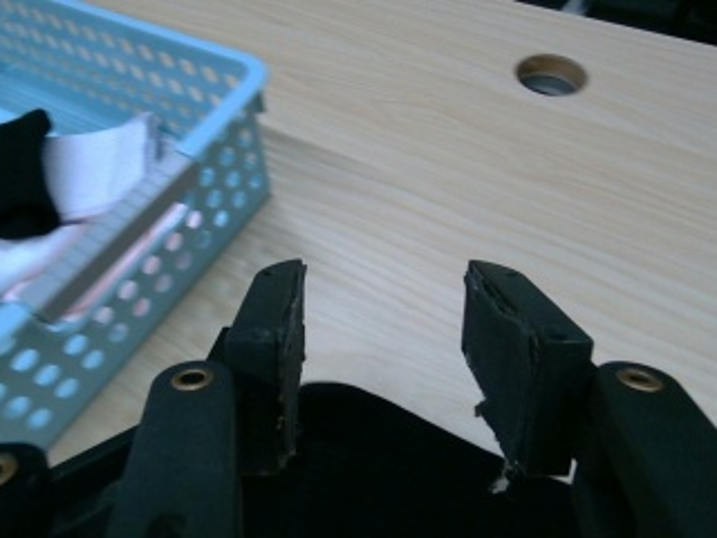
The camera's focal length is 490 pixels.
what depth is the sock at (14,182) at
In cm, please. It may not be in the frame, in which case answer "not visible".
24.1 centimetres.
